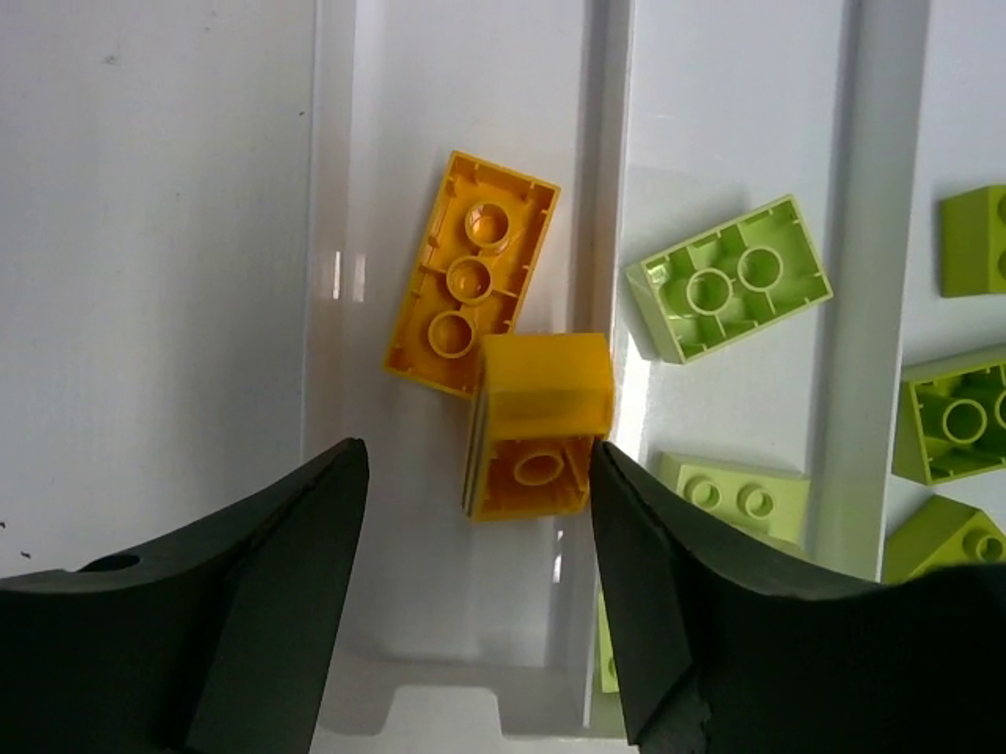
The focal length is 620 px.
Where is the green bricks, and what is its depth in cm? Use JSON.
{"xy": [730, 280], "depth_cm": 17.6}
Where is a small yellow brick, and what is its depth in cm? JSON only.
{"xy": [539, 424], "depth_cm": 14.8}
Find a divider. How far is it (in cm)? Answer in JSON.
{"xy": [607, 157], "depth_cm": 18.7}
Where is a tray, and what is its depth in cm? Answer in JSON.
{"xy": [453, 614], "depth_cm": 20.1}
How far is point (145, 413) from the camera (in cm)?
19.5
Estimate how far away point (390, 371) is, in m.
0.171
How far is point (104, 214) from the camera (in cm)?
19.1
